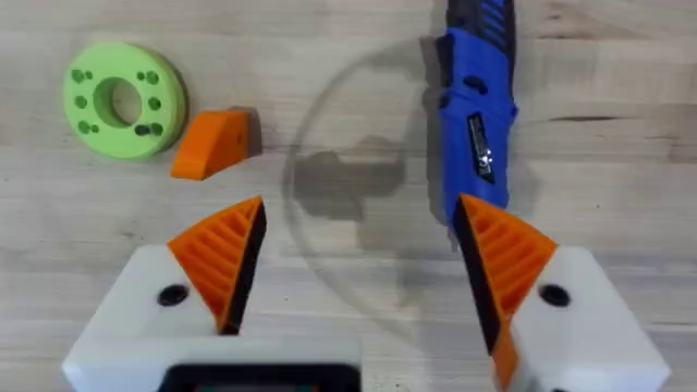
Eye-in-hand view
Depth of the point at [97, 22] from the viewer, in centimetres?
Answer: 31.0 centimetres
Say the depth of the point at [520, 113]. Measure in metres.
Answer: 0.310 metres
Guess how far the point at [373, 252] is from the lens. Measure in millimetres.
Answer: 341 millimetres
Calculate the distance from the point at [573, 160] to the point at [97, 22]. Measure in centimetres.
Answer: 38.9 centimetres
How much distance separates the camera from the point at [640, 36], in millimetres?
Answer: 295 millimetres
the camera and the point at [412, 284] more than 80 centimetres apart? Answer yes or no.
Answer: No
